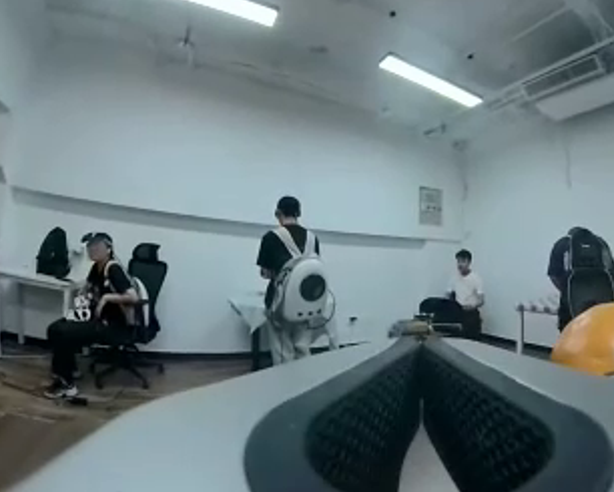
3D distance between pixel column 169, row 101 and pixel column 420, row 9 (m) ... 3.03
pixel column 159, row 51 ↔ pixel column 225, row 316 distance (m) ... 3.19
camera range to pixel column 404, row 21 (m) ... 2.53
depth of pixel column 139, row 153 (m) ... 3.41
